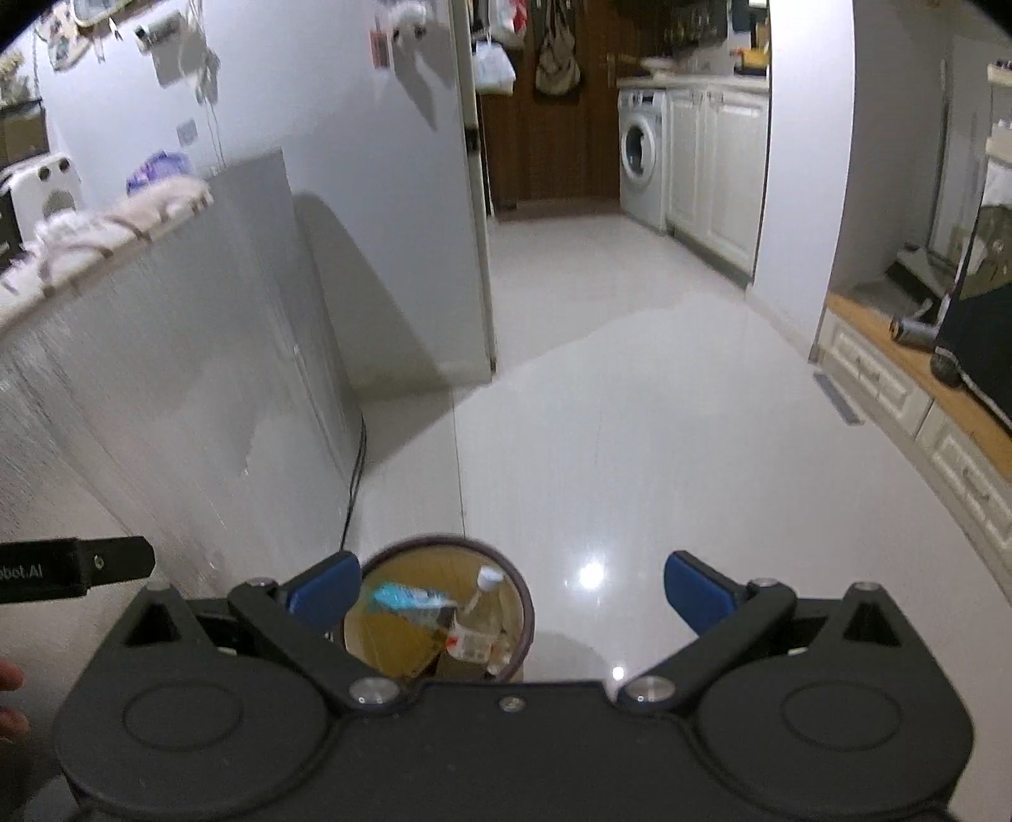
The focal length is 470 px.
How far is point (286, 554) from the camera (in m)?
0.65
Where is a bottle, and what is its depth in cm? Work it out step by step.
Location: (475, 629)
Opposite edges: (453, 619), (500, 634)
Size in pixels = sqrt((500 - 453)**2 + (634 - 619)**2) = 49 px
Real size ~ 6.4 cm
Depth = focal length * real size / size in pixels = 470 * 6.4 / 49 = 61.4 cm
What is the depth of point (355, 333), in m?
1.19
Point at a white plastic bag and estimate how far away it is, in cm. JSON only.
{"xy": [493, 69], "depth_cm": 191.7}
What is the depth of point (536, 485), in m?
1.04
